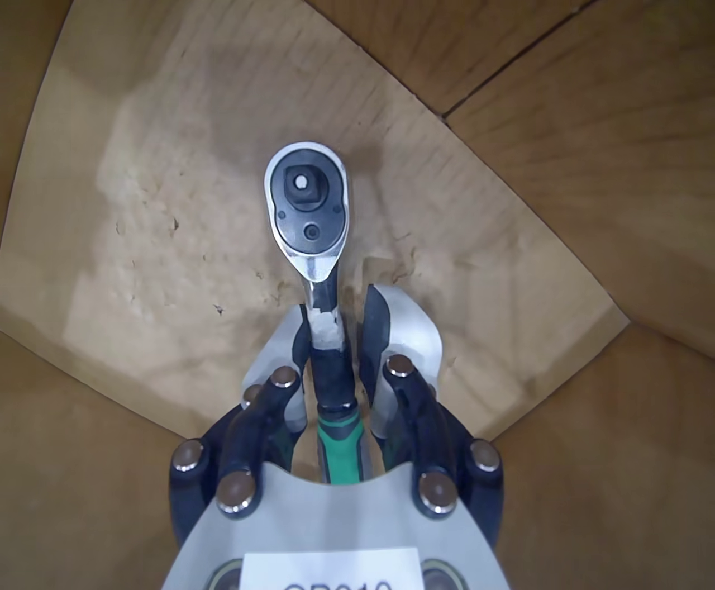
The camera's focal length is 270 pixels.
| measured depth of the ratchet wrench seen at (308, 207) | 4 inches |
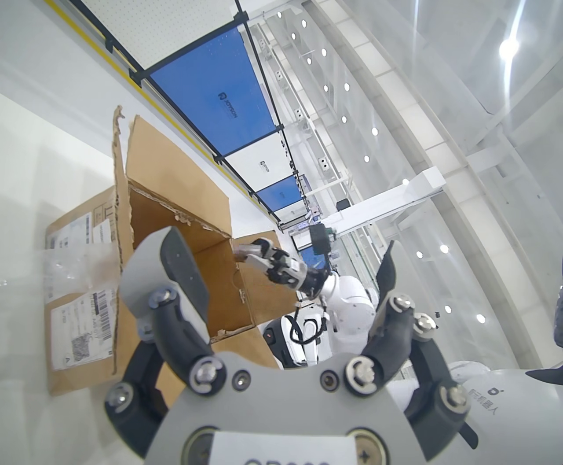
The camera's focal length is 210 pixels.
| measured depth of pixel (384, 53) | 184 inches |
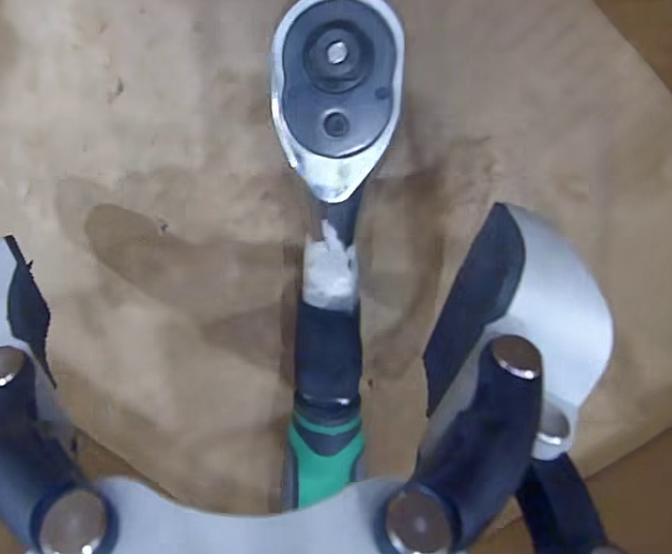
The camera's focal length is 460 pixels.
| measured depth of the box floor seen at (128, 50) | 4 inches |
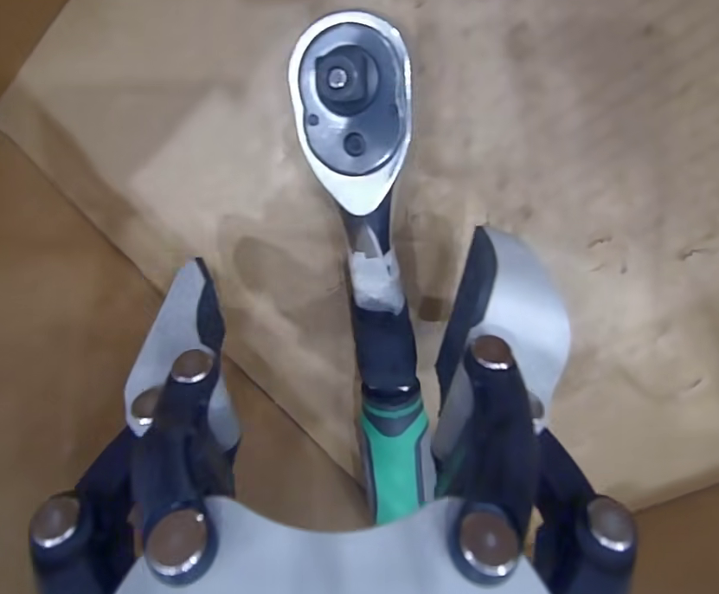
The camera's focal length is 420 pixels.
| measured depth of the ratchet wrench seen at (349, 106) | 4 inches |
